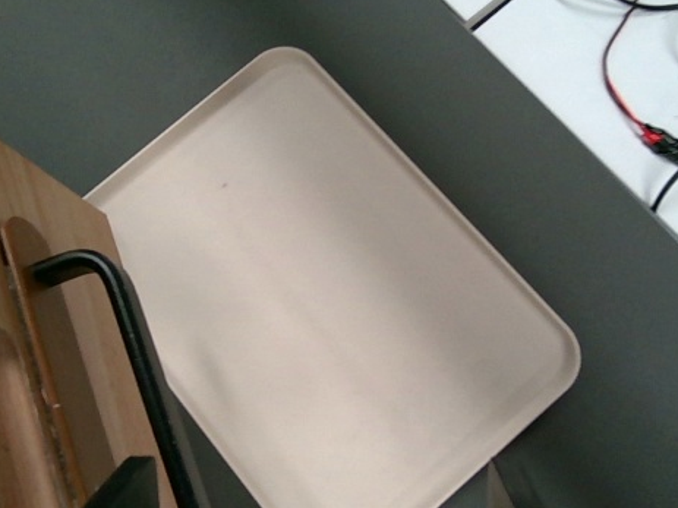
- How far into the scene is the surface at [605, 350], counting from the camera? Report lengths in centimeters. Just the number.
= 44.1
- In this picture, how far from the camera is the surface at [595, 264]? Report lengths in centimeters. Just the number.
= 45.7
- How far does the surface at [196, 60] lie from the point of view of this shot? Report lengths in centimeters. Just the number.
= 53.0
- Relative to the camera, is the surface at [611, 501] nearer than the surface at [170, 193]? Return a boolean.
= True
